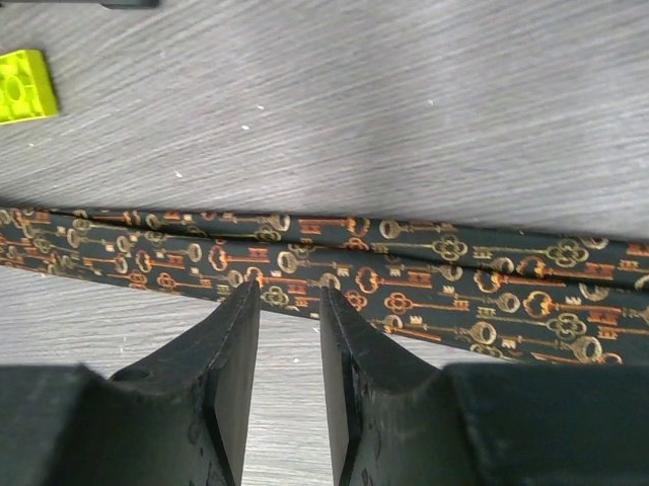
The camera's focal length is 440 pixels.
Can you tell how far point (531, 314) is from the camera, in cm? Leave out the unit.

17.4

Tell me the distance from the viewpoint to point (78, 146). (in cm) Leave out the unit.

22.6

how far away is point (44, 126) from the camera in this shot
(in cm) Leave out the unit.

22.8

Give the depth of point (270, 344) relative to the camera. (in cm) Leave out the unit.

23.1

